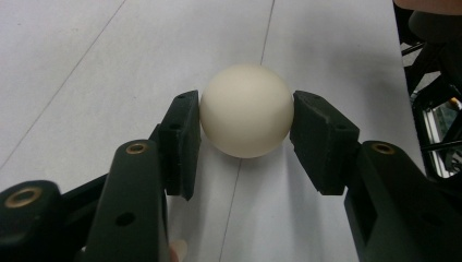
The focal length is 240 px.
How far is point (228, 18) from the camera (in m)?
0.164
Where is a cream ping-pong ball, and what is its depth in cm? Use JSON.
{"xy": [245, 109], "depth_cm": 8.0}
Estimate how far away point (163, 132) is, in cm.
7.5
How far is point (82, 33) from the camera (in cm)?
13.1
